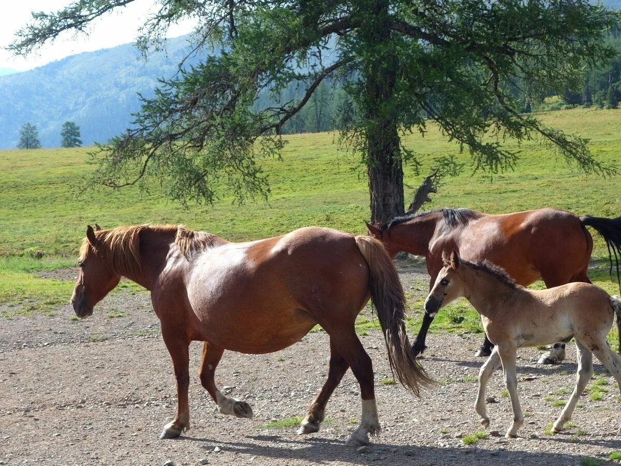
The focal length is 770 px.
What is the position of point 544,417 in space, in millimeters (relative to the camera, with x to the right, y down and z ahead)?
(2233, 1761, 7196)

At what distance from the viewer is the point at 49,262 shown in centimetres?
2339

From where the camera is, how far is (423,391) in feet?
28.0

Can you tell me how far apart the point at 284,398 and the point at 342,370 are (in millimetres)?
1834

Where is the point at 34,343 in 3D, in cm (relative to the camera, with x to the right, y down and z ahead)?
(-448, 180, 1276)

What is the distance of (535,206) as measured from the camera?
3062 cm

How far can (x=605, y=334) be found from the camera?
663cm

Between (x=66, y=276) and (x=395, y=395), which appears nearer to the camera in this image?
(x=395, y=395)

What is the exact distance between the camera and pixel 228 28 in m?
22.1

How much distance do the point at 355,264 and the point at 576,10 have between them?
46.9 ft

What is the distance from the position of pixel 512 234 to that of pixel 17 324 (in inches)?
362

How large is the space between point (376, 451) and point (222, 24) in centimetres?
1819

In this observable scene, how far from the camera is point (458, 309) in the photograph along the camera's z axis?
42.8ft

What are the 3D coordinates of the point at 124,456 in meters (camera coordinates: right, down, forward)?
(-1.65, 2.00, 6.97)

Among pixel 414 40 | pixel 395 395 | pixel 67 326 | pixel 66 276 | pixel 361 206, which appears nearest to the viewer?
pixel 395 395

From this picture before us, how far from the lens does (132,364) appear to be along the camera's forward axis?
10767mm

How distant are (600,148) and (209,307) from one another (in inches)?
1974

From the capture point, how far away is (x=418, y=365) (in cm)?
681

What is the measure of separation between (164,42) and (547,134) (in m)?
10.9

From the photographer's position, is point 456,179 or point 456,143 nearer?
point 456,143

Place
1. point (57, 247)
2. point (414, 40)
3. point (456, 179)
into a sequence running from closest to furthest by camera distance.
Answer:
point (414, 40) → point (57, 247) → point (456, 179)

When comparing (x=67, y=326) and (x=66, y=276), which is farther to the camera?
(x=66, y=276)

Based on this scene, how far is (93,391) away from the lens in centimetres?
958
